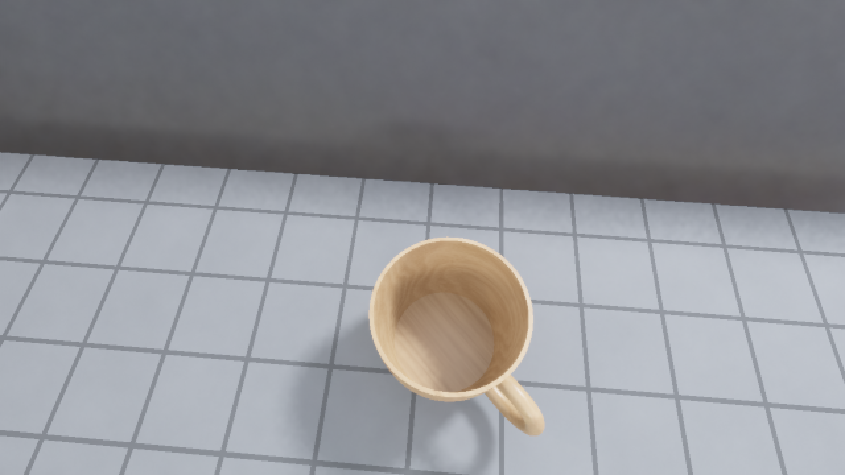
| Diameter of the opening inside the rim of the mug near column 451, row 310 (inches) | 3.3 inches |
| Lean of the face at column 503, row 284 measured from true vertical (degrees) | 2° |
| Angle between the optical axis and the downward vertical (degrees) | 26° |
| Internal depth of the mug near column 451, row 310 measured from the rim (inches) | 2.8 inches |
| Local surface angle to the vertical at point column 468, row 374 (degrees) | 90° |
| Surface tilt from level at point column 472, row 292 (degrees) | 76° |
